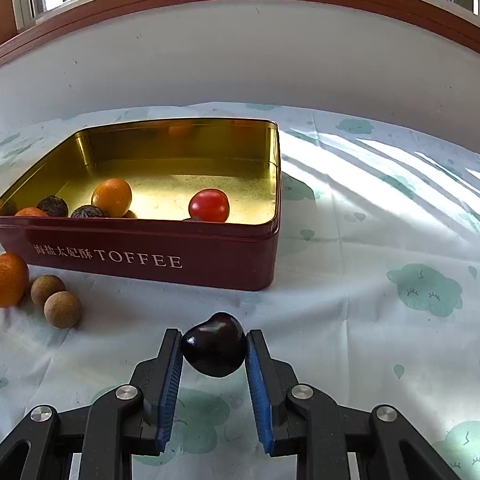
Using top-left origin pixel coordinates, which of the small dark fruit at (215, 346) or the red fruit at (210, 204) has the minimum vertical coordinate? the red fruit
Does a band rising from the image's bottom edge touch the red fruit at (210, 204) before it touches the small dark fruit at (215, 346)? no
